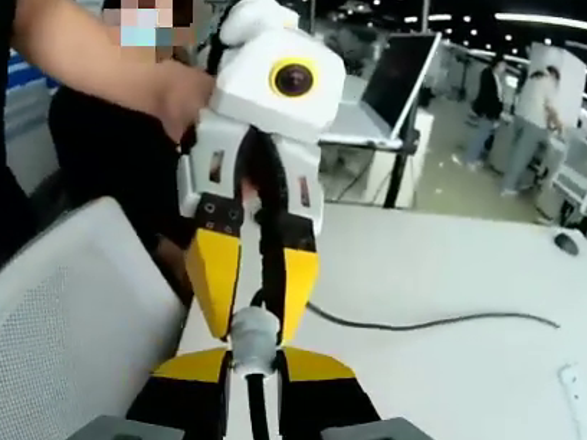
How far does point x=42, y=413 lie from the point of view of this shot? -> 15.5 cm
Who's farther from the camera here, point x=410, y=250 or point x=262, y=23? -> point x=410, y=250
the depth at point x=367, y=17? -> 420.0 cm
Compare point x=310, y=214 with point x=289, y=42: which one is closer to the camera? -> point x=289, y=42
What depth does the camera see point x=192, y=200 at? -> 14.7 cm
